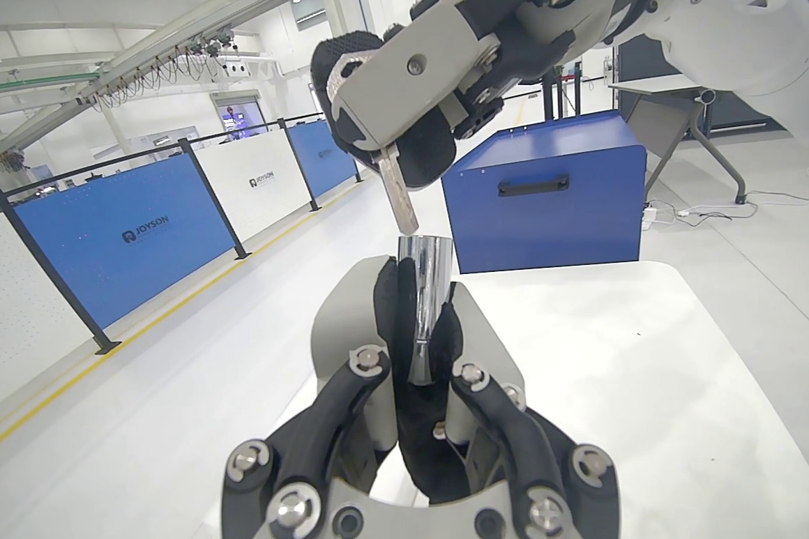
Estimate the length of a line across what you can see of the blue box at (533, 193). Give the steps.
Physical size ≈ 39.9 cm
Edges: (446, 201), (644, 184)
Size in the image = √((644 - 446)² + (201 - 184)²) = 199 px
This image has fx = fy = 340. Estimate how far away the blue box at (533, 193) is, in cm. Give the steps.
Distance from the camera = focal length × physical size / size in the image = 340 × 39.9 / 199 = 68.2 cm
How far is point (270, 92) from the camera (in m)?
5.82
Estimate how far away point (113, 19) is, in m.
4.03
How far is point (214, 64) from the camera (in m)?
5.25
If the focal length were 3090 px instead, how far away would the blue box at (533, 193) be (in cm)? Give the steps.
Distance from the camera = focal length × physical size / size in the image = 3090 × 39.9 / 199 = 619.6 cm
